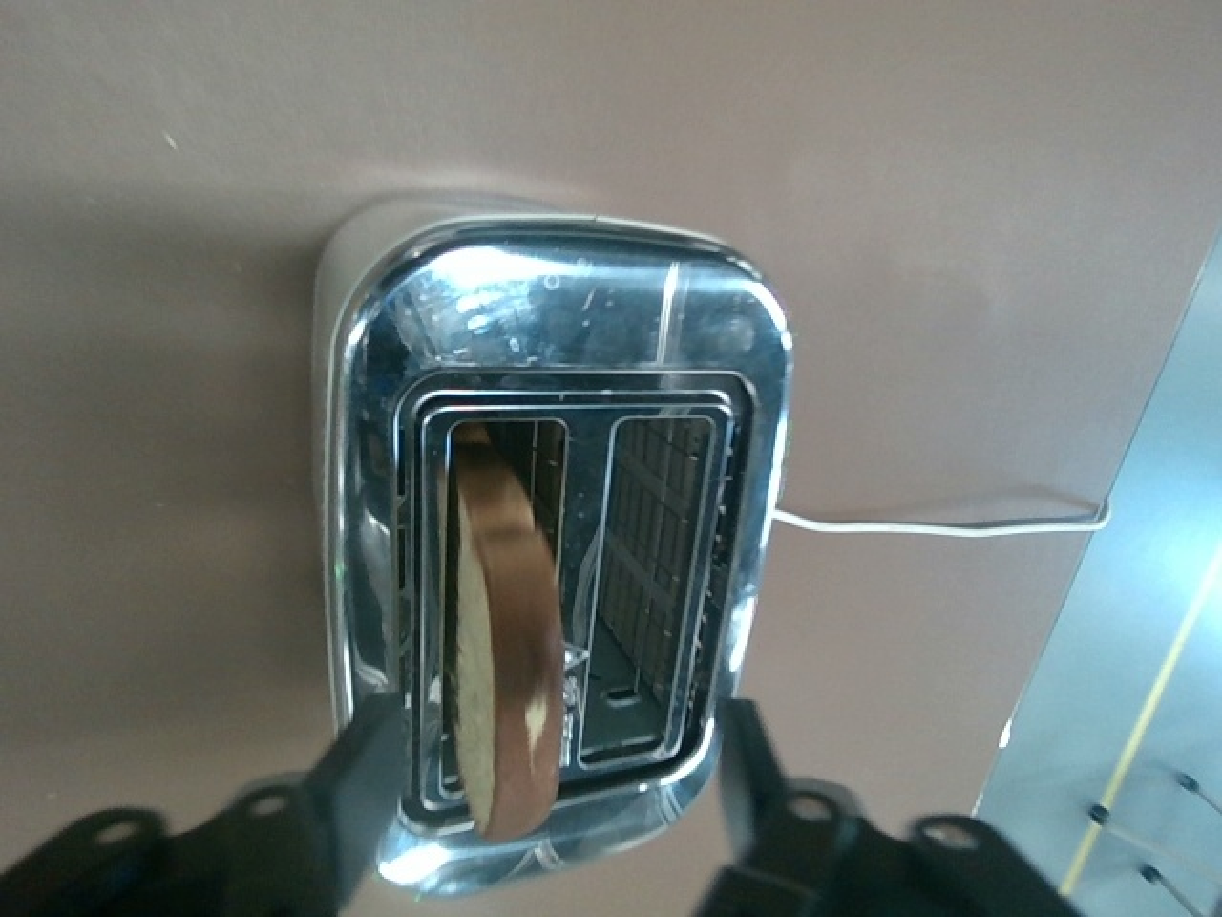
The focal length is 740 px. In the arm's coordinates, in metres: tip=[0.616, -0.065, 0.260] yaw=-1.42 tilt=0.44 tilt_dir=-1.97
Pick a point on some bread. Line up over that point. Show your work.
Bread: at (505, 650)
Spot straight below the gripper: (551, 700)
Gap right in the image ≈ -0.009 m
Gap up in the image ≈ 0.010 m
Image right, in the arm's axes = (cos(yaw), sin(yaw)) = (cos(-1.42), sin(-1.42)) = (0.150, -0.989)
Image up, in the arm's axes = (-sin(yaw), cos(yaw)) = (0.989, 0.150)
Move = gap right · image right + gap up · image up = -0.009 · (0.150, -0.989) + 0.010 · (0.989, 0.150) = (0.009, 0.010) m
New position = tip + move = (0.616, -0.065) + (0.009, 0.010) = (0.625, -0.055) m
Length of the move = √(0.009² + 0.010²) = 0.013 m
Lined up to begin with (within 0.02 m)? 0.013 < 0.02, so yes
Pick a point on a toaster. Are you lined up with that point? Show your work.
Toaster: at (554, 335)
Spot straight below the gripper: (551, 700)
Gap right in the image ≈ 0.026 m
Gap up in the image ≈ 0.073 m
Image right, in the arm's axes = (cos(yaw), sin(yaw)) = (cos(-1.42), sin(-1.42)) = (0.150, -0.989)
Image up, in the arm's axes = (-sin(yaw), cos(yaw)) = (0.989, 0.150)
Move = gap right · image right + gap up · image up = 0.026 · (0.150, -0.989) + 0.073 · (0.989, 0.150) = (0.076, -0.015) m
New position = tip + move = (0.616, -0.065) + (0.076, -0.015) = (0.692, -0.080) m
Length of the move = √(0.076² + (-0.015)²) = 0.077 m
Lined up (within 0.02 m)? 0.077 ≥ 0.02, so no
